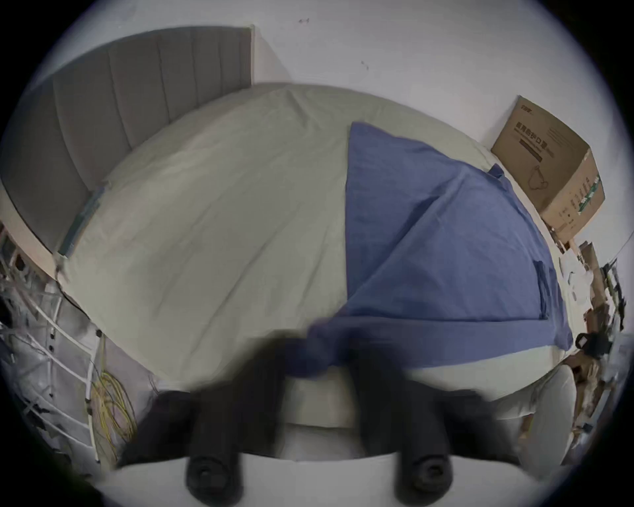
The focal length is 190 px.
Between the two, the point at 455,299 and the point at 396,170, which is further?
the point at 396,170

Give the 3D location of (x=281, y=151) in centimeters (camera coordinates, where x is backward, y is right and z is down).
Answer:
(-25.8, -5.5, -15.8)

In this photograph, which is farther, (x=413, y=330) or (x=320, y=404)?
(x=413, y=330)

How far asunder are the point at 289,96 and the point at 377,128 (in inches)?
13.94

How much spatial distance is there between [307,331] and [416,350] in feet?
0.302

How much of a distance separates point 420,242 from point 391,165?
162mm

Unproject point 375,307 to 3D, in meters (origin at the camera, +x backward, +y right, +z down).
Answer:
(-0.146, 0.048, 0.044)

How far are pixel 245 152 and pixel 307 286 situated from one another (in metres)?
0.235

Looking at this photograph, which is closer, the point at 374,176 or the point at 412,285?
the point at 412,285

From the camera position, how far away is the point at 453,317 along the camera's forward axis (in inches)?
5.78

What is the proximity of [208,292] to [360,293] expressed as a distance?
125mm

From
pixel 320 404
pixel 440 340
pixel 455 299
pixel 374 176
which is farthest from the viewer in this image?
pixel 374 176

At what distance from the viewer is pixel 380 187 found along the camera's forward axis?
0.235 m

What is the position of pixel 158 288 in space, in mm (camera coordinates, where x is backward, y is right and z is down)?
(-127, -141, 31)

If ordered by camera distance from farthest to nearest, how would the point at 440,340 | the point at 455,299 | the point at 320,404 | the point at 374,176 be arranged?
the point at 374,176, the point at 455,299, the point at 440,340, the point at 320,404

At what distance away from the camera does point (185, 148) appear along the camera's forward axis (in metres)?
0.256

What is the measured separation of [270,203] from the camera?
0.194 metres

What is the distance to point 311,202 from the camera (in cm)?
20.2

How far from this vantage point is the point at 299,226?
181mm

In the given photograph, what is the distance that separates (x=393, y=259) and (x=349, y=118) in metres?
0.411

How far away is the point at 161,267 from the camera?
0.138 metres

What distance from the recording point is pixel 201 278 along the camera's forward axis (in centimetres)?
13.9

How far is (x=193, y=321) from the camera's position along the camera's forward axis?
11.9 cm
